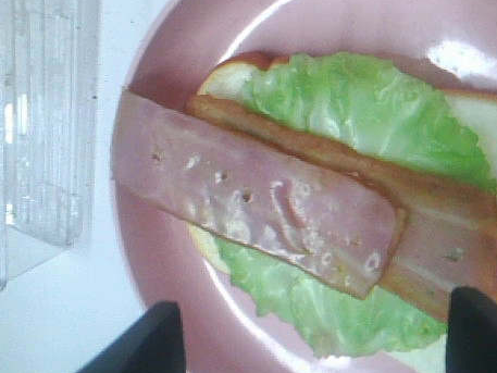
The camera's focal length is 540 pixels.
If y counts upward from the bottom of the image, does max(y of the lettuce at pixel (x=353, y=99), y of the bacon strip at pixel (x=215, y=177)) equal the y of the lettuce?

Yes.

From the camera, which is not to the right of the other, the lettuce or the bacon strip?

The bacon strip.

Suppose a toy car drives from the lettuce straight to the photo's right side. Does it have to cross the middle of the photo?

No.

